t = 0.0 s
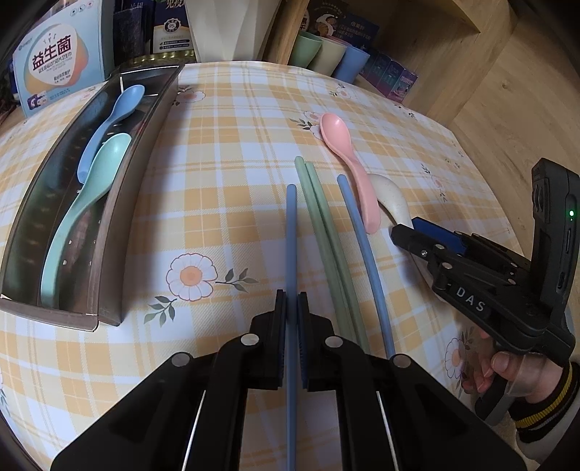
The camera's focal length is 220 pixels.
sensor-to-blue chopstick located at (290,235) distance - 15 centimetres
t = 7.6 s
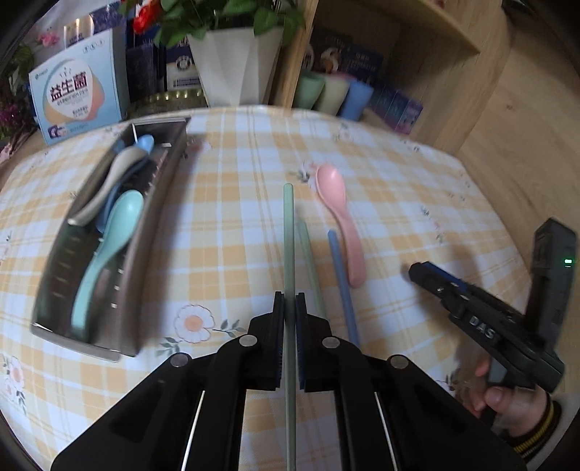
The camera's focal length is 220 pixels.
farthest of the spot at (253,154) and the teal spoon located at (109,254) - the spot at (253,154)
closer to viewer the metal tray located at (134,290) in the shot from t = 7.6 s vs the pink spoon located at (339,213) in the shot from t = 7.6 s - the metal tray
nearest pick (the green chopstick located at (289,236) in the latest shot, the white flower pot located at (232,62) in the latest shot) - the green chopstick
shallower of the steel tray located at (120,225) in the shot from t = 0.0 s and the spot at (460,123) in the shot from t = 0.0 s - the steel tray located at (120,225) in the shot from t = 0.0 s
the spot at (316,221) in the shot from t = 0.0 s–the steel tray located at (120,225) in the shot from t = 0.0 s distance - 13 centimetres
